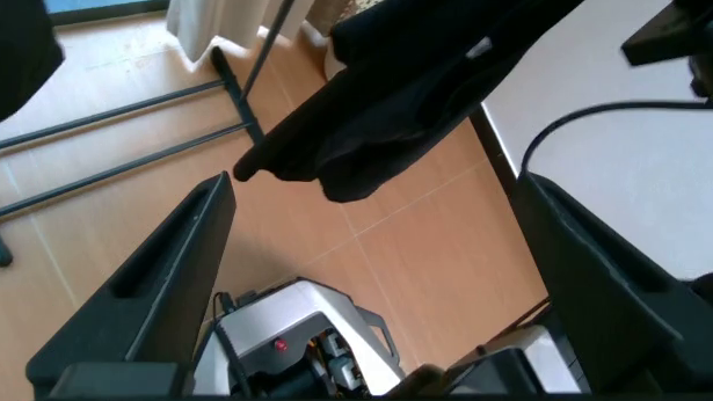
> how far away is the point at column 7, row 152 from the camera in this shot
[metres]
0.950 metres
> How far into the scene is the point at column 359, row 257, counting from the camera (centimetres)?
138.0 centimetres
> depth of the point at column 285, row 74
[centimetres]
138.4 centimetres
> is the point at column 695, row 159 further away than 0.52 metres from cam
yes
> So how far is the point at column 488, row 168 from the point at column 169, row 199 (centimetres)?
137.7 centimetres
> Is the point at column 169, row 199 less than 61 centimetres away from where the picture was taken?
no
